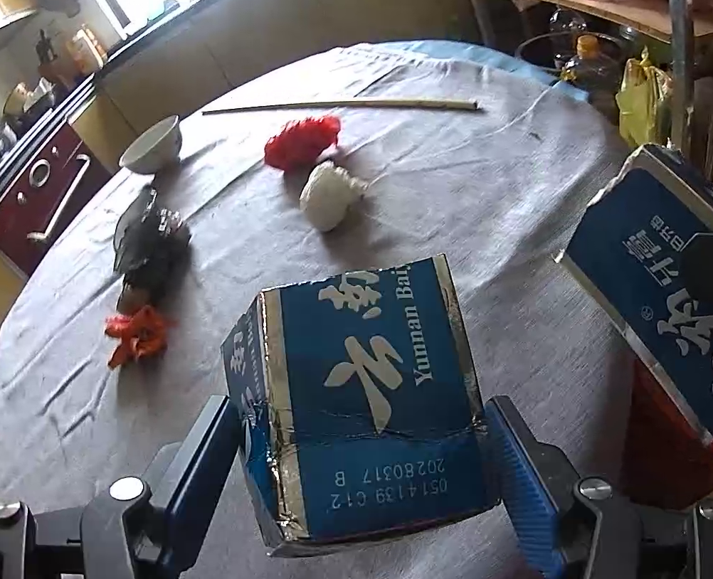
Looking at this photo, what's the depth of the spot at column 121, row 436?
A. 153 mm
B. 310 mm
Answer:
B. 310 mm
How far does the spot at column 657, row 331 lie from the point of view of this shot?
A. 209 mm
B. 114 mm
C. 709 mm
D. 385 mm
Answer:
B. 114 mm
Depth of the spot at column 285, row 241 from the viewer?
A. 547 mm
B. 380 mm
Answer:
B. 380 mm
